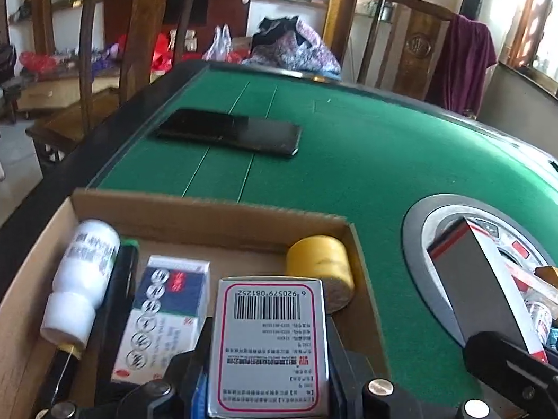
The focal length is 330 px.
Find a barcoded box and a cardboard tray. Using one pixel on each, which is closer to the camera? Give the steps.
Barcoded box: pixel (269, 348), depth ≈ 8.5 cm
Cardboard tray: pixel (219, 213), depth ≈ 20.6 cm
Depths: 8.5 < 20.6
Closer: barcoded box
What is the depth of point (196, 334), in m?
0.142
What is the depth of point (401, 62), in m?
1.010
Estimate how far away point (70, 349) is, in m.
0.141
